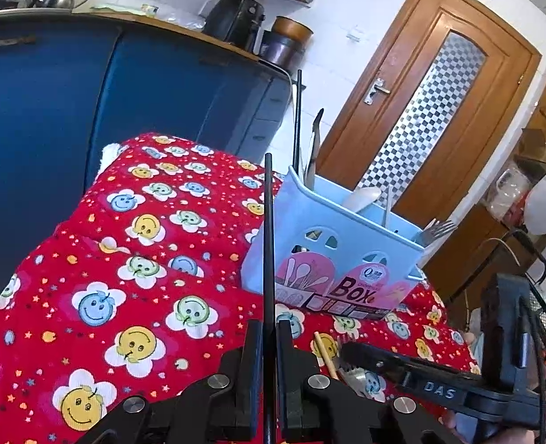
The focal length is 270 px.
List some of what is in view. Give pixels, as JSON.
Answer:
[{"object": "thin black stick", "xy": [269, 237]}]

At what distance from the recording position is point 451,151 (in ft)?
4.223

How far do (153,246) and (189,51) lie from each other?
0.658m

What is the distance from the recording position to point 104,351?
0.135 m

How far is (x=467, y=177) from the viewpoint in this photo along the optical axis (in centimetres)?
128.3

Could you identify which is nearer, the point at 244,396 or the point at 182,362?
the point at 244,396

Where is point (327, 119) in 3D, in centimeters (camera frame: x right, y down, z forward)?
(31.5, -60.5, 151.6)

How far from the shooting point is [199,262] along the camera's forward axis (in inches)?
10.31

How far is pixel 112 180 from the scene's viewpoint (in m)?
0.277

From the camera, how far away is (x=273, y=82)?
3.936ft

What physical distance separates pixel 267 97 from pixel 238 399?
1.358 meters

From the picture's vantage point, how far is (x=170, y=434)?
0.160 ft

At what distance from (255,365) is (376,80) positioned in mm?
1623

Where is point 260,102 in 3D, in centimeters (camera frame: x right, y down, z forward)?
(-5.7, -57.6, 122.5)

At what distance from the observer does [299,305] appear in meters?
0.258

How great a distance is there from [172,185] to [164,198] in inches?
1.44

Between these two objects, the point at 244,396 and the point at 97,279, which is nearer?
the point at 244,396

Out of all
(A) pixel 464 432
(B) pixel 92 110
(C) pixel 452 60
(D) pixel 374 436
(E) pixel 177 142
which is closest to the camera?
(D) pixel 374 436
